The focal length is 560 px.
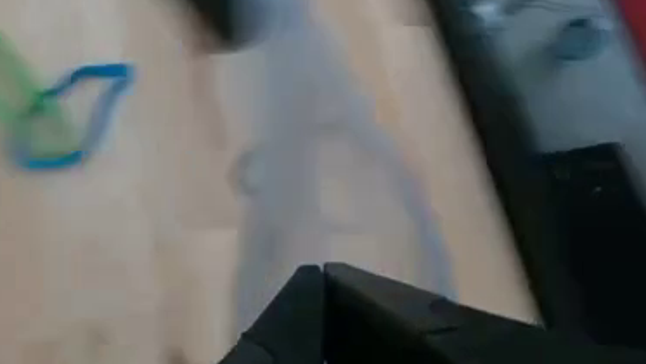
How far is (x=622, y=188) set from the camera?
68.4 cm

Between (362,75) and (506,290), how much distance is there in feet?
0.531

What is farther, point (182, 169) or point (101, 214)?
point (182, 169)

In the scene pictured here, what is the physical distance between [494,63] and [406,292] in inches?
14.00

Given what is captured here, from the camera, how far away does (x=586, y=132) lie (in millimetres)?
1622

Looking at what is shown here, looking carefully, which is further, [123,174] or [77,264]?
[123,174]

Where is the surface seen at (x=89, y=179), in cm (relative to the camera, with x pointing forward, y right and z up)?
(26.6, -11.5, 0.1)

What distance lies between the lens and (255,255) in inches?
11.40

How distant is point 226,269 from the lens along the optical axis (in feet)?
0.916

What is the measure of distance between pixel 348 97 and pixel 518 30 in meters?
1.482

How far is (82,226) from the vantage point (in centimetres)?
25.6

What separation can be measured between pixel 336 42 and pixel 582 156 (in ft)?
1.389

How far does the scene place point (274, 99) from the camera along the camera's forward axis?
333 mm

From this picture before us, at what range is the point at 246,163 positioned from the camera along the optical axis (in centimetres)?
30.8

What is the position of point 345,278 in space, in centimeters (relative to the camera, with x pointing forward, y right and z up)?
(9.5, 0.4, -1.6)

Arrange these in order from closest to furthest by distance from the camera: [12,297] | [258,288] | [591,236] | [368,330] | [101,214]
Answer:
[368,330], [12,297], [101,214], [258,288], [591,236]

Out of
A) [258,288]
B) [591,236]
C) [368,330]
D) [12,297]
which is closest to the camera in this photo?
[368,330]

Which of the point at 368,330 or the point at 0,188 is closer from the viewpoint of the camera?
the point at 368,330

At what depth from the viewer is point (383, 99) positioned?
14.60 inches

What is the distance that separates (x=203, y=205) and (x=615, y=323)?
0.490m

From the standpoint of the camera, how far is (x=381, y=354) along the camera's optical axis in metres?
0.074

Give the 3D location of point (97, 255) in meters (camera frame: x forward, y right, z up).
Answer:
(0.254, -0.106, -0.035)
